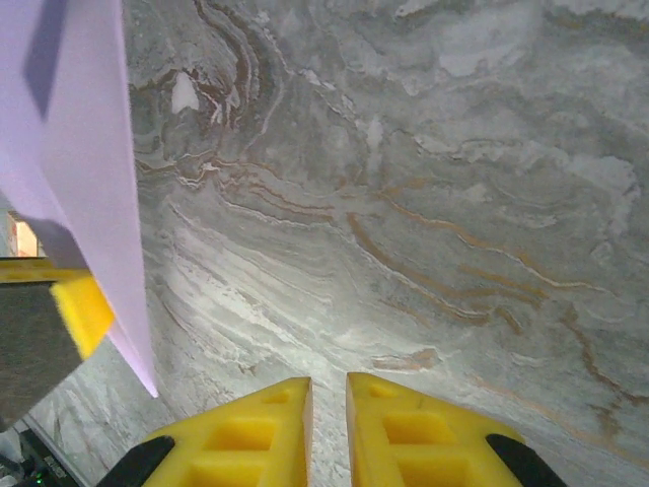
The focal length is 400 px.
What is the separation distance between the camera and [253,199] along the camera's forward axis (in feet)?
0.523

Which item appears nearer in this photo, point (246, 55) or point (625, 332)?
point (625, 332)

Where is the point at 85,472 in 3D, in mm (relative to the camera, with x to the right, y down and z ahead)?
(-210, 199, 342)

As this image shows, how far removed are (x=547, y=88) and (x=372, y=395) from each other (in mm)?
79

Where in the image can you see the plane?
[87,152]

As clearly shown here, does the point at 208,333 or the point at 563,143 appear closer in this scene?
the point at 563,143

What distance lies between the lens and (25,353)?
14.5 centimetres

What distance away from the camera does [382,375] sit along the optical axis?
0.131m

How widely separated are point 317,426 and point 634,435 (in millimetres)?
101

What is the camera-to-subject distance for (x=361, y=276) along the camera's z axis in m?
0.131

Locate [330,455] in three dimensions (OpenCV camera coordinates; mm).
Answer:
(2, 81, 151)

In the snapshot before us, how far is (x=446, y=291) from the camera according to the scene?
113mm

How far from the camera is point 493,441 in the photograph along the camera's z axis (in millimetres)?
61

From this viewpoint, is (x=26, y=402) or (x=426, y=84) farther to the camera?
(x=26, y=402)

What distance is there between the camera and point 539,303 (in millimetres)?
98

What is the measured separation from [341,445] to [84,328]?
112 millimetres

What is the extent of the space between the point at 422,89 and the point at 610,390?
0.088 meters

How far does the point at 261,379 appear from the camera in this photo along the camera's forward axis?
6.75 inches
